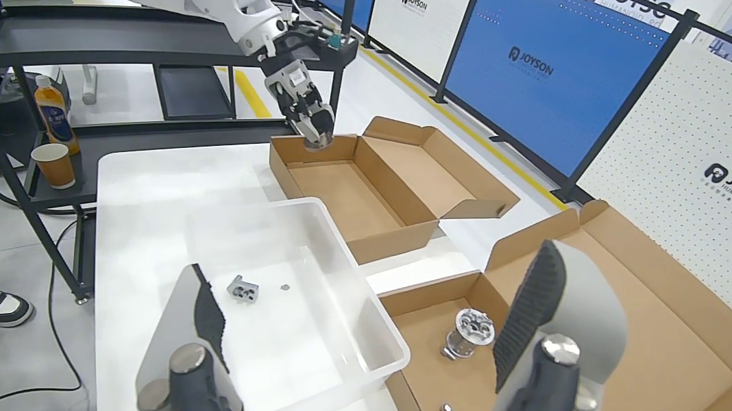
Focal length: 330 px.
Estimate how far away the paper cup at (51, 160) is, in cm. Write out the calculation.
True size ≈ 11.1 cm
Endpoints: (47, 144), (58, 188)
Size in the image = √((58 - 47)² + (188 - 144)²) = 45 px
Depth = focal length × true size / size in the image = 330 × 11.1 / 45 = 81.4 cm
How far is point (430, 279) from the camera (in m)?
0.58
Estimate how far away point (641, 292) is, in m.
0.47
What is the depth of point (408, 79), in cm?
295.6
